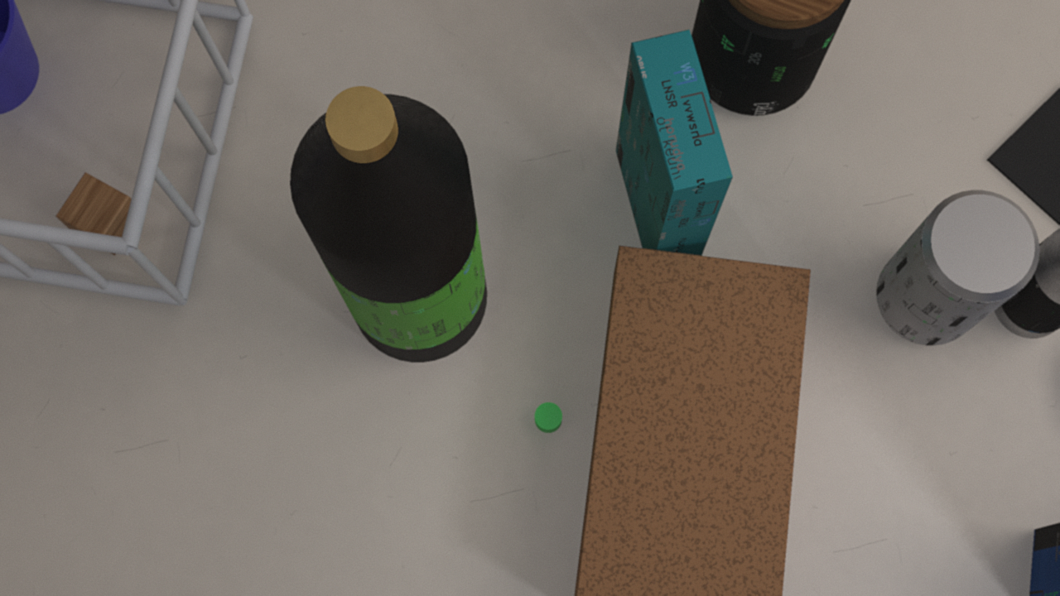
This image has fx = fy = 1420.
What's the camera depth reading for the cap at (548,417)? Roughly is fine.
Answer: approximately 886 millimetres
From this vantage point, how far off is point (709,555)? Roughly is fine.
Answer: approximately 815 millimetres
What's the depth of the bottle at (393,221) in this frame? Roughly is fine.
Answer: approximately 664 millimetres
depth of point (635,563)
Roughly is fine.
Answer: approximately 814 millimetres
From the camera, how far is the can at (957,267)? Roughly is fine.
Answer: approximately 795 millimetres
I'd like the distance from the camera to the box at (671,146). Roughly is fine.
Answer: approximately 762 millimetres
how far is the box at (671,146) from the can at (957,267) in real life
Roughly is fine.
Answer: approximately 179 millimetres
